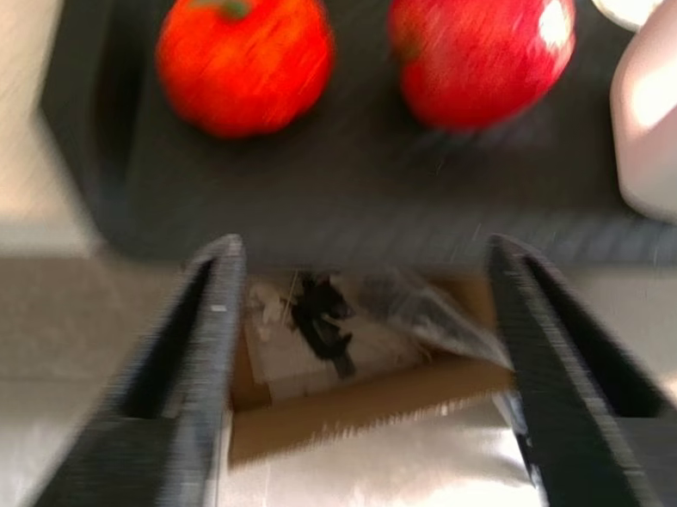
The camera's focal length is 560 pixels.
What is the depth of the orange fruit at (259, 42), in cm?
26.9
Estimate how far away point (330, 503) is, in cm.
102.1
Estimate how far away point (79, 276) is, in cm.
119.2
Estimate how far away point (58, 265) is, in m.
1.19
